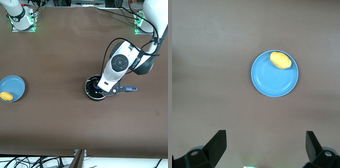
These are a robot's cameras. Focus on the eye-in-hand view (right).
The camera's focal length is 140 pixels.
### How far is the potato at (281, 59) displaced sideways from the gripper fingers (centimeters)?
3.2 cm right

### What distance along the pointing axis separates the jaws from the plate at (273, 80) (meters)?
approximately 0.439 m

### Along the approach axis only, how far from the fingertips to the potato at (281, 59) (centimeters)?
approximately 38.6 cm

